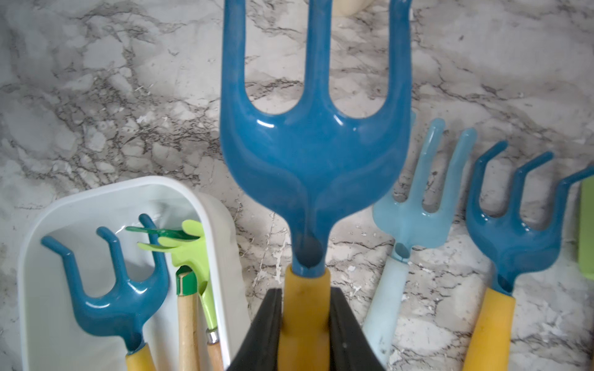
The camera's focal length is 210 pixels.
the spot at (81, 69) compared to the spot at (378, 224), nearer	spot at (378, 224)
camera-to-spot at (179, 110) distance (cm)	22.4
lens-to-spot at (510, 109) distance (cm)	18.4
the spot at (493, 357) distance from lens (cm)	15.7
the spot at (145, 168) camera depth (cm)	22.5
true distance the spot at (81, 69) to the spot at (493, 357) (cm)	47.9
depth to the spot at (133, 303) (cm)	18.5
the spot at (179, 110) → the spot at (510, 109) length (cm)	31.9
